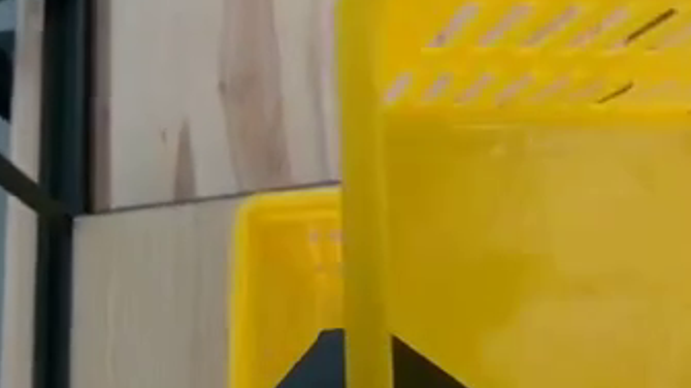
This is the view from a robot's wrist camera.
Estimate the camera's range to pixel <665, 5>. A rough figure will do. Use a full sentence.

The distance from the camera to pixel <665, 5> comes out to 10cm.

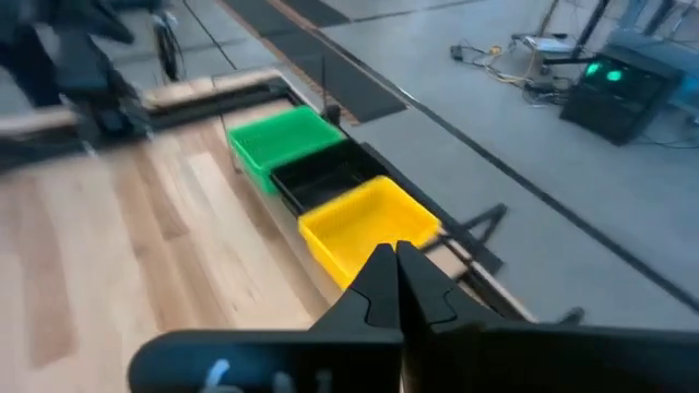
Estimate the camera's range to pixel <634, 258>. A rough figure will do. Use a full sentence.

The distance from the camera to pixel <634, 258> comes out to 175cm.

